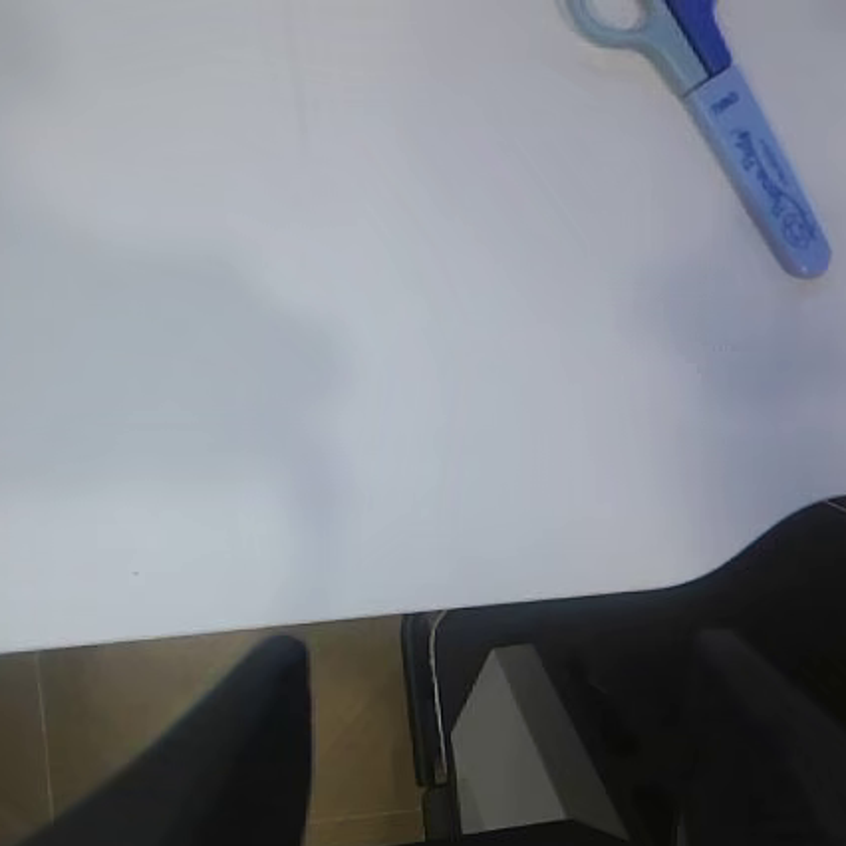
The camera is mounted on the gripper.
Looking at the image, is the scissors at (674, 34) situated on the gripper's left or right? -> Right.
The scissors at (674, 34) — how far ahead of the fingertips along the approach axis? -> ~221 mm.
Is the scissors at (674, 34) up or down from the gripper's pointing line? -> Up.
